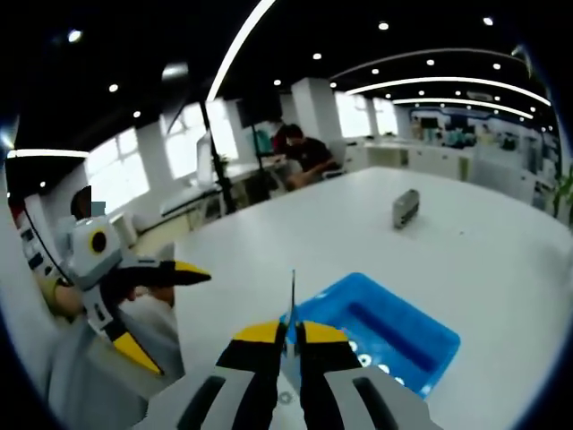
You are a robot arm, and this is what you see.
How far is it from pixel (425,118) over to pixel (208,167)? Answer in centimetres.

I get 532.4 cm.

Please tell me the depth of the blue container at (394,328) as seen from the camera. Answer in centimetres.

I'd estimate 18.3 cm.

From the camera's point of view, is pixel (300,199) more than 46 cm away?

yes

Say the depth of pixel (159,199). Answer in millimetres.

Somewhere near 3372 mm.

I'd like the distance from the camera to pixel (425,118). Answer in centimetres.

Close to 332.5 cm.

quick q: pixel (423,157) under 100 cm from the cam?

no

